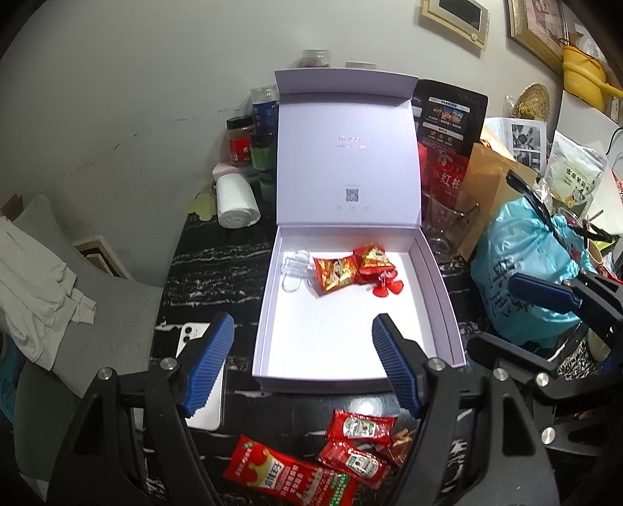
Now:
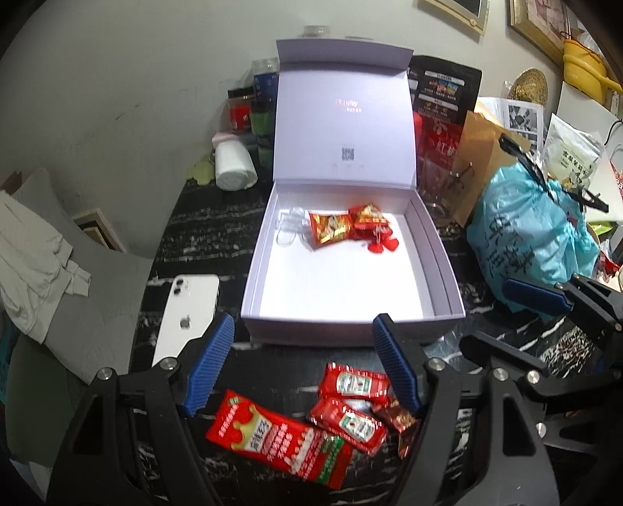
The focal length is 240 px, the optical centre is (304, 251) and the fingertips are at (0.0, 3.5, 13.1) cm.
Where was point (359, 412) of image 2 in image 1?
[364, 452]
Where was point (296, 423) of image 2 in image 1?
[306, 464]
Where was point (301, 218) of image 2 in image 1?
[306, 263]
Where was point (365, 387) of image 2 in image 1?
[369, 431]
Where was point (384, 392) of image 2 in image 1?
[387, 433]
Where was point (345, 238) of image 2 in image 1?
[351, 282]
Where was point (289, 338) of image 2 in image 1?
[298, 389]
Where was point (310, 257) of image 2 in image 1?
[316, 303]
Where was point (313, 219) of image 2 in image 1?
[318, 264]
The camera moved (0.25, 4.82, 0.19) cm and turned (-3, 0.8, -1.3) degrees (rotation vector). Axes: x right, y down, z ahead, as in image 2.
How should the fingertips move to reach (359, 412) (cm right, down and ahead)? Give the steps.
Same point in image 1: (364, 452)
Lens distortion: too large to triangulate
Depth ≈ 19.3 cm
Right of the camera ≈ 5.4 cm
Down from the camera ≈ 15.9 cm
From the fingertips = (right, down, depth) − fingertips = (5.4, 15.9, 19.3) − (0.0, 3.5, 13.1) = (5.4, 12.4, 6.2) cm
If I closed now, would that point be between the fingertips? no
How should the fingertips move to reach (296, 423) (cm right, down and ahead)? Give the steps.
Same point in image 1: (306, 464)
Lens distortion: too large to triangulate
Depth ≈ 18.5 cm
Right of the camera ≈ -0.7 cm
Down from the camera ≈ 16.3 cm
From the fingertips = (right, down, depth) − fingertips = (-0.7, 16.3, 18.5) − (0.0, 3.5, 13.1) = (-0.7, 12.8, 5.4) cm
If I closed now, would that point be between the fingertips? no
